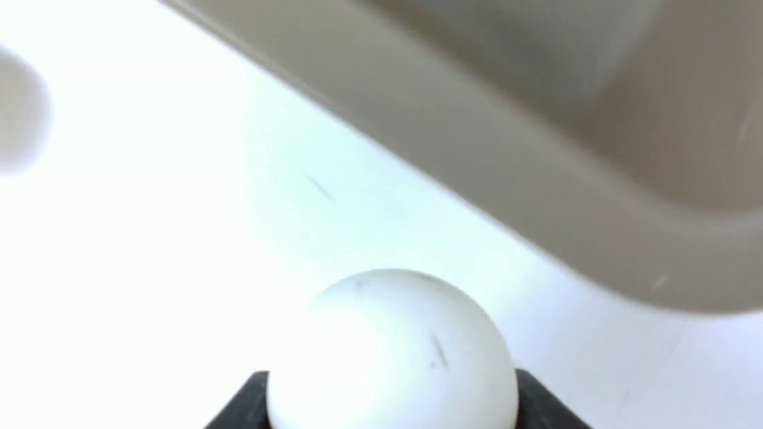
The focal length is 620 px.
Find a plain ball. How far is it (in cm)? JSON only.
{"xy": [391, 391], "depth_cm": 8.6}
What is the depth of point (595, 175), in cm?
16.8
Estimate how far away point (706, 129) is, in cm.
16.3
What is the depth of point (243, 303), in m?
0.190
